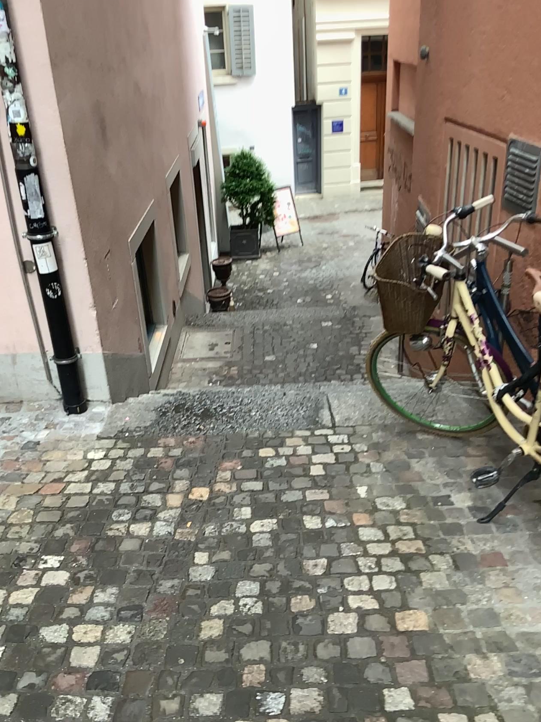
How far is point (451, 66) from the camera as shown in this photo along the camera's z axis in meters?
4.16

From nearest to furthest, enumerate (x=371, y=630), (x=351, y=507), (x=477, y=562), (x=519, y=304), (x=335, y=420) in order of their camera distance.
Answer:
1. (x=371, y=630)
2. (x=477, y=562)
3. (x=351, y=507)
4. (x=519, y=304)
5. (x=335, y=420)

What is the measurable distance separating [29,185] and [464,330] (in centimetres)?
215

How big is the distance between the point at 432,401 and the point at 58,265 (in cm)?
210

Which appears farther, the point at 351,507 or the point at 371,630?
the point at 351,507

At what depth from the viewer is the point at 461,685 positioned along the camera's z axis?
197 centimetres

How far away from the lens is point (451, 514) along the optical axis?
2.78 meters

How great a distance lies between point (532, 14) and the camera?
10.2 feet

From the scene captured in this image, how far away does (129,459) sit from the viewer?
11.1 feet

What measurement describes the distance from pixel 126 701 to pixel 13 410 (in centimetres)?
226

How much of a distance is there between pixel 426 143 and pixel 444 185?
1.59ft

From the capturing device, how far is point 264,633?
2.21m

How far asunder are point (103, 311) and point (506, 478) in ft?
8.07

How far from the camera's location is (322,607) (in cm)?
231

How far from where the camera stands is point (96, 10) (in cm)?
379

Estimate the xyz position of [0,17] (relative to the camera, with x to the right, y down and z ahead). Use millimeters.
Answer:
(-1194, -1518, 3029)

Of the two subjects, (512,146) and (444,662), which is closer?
(444,662)

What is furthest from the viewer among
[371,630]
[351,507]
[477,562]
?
[351,507]

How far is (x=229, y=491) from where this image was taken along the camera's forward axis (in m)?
3.07

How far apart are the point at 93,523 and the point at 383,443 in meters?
1.44

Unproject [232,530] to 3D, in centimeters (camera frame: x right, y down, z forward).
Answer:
(-15, 69, 278)

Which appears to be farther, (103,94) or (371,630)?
(103,94)

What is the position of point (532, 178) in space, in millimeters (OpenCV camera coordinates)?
(1236, -860, 3248)
